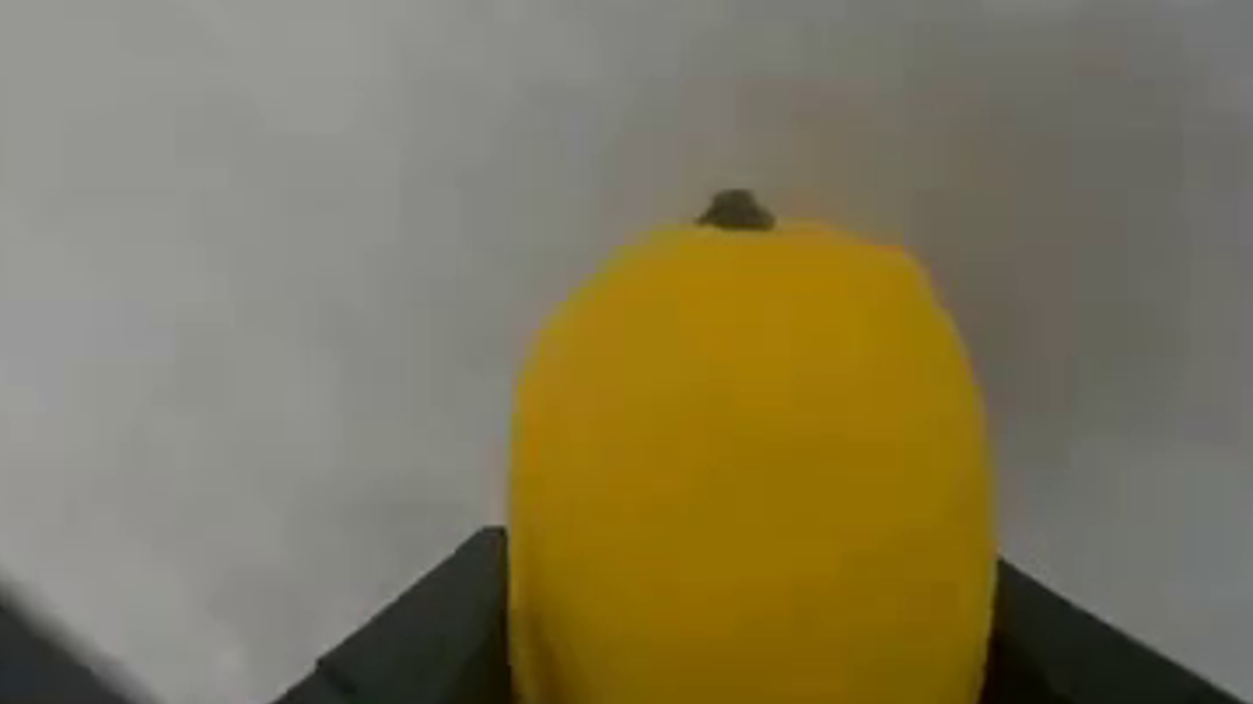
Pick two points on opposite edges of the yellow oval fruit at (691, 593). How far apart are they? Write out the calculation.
True size ~ 3.6 cm
Endpoints: (509, 593), (995, 593)
Size in the image = 995 - 509 = 486 px
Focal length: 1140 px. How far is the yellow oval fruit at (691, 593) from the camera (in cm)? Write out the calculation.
Depth = focal length * true size / size in the image = 1140 * 3.6 / 486 = 8.4 cm
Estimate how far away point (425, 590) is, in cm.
8.8
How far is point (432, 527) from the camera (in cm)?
15.4
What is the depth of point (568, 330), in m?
0.089
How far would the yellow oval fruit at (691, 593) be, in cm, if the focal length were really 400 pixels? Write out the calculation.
Depth = focal length * true size / size in the image = 400 * 3.6 / 486 = 3.0 cm
